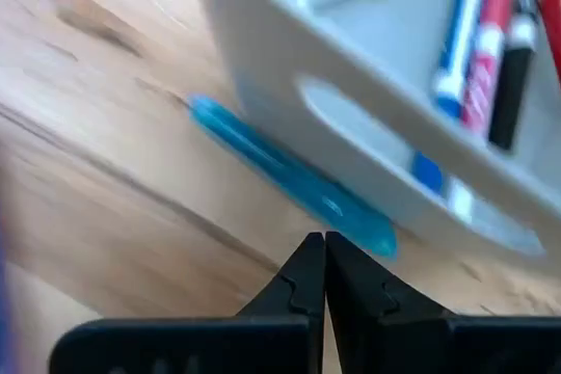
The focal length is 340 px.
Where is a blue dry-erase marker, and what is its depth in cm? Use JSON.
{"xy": [338, 208], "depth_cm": 12.1}
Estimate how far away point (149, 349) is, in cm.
3.5
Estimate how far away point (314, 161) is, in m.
0.120
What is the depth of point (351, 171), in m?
0.115
